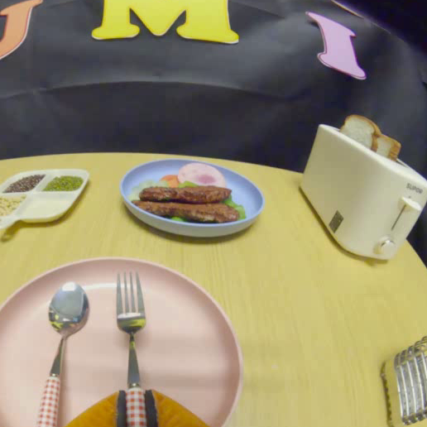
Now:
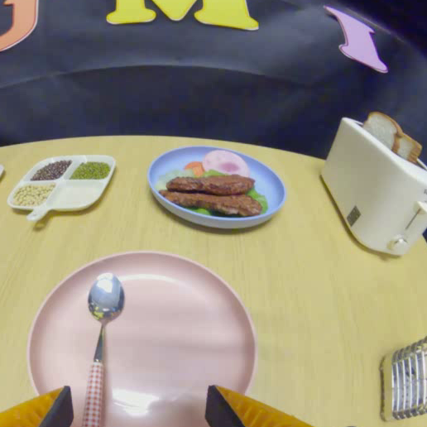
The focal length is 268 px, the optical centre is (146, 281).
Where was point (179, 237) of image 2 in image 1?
[151, 247]
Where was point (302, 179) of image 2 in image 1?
[281, 191]
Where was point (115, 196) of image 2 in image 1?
[86, 208]
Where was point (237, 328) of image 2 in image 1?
[217, 336]
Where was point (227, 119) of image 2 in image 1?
[203, 136]
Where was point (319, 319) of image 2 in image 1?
[308, 325]
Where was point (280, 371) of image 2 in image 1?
[269, 383]
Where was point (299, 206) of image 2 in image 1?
[278, 214]
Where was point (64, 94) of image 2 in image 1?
[45, 111]
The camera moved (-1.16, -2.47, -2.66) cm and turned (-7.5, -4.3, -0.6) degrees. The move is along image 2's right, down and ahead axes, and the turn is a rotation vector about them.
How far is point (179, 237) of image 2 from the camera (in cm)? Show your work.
Same point in image 1: (151, 247)
Lens distortion: too large to triangulate
Depth ~ 32.7 cm
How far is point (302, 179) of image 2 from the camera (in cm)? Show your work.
Same point in image 1: (281, 191)
Lens distortion: too large to triangulate
Depth ~ 41.7 cm
